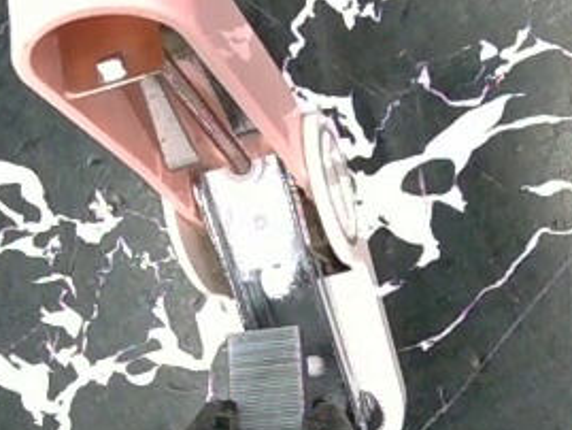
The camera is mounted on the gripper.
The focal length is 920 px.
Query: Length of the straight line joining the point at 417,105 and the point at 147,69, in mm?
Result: ~63 millimeters
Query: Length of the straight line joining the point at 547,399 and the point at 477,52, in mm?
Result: ~64 millimeters
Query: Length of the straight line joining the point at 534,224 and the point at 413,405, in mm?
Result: ~41 millimeters
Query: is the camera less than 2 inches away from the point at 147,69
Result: Nope
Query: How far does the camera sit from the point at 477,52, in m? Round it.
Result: ~0.16 meters
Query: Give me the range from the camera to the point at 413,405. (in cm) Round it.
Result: ~17 centimeters
